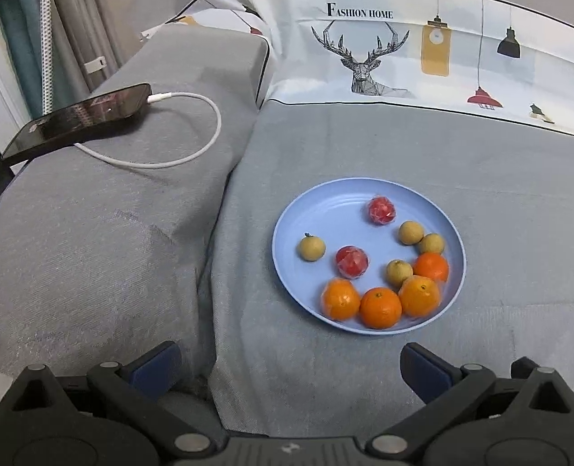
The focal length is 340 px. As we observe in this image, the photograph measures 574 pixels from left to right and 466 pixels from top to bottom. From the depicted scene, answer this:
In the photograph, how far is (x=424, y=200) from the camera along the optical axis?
1.178 ft

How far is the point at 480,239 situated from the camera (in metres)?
0.349

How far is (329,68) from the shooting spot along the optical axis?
612 mm

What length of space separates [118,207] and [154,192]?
3.4cm

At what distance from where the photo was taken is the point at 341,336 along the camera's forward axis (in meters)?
0.287

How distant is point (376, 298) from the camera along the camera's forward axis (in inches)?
10.90

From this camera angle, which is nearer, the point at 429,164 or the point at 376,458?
the point at 376,458

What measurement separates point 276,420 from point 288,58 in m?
0.617

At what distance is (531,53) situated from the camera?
495mm

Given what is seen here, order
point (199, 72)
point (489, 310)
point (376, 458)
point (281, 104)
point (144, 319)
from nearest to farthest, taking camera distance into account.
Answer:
1. point (376, 458)
2. point (144, 319)
3. point (489, 310)
4. point (199, 72)
5. point (281, 104)

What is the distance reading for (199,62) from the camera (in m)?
0.368

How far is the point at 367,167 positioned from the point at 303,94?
0.242 metres

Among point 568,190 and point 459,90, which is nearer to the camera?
point 568,190

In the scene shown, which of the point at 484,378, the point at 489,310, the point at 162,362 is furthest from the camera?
the point at 489,310

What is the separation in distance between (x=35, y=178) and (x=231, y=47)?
1.034 ft

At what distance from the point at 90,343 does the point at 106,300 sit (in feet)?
0.100

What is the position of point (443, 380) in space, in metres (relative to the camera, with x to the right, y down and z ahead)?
(0.052, 0.048, 0.094)

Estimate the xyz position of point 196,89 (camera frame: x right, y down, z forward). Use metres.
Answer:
(-0.099, -0.160, 0.339)

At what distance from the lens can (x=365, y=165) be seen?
0.446 m

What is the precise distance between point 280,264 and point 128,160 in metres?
0.170

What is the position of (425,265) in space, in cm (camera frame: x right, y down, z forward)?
(13.3, 2.9, 30.0)

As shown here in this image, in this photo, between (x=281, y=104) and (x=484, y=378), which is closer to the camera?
(x=484, y=378)

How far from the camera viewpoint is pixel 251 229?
36.6 centimetres
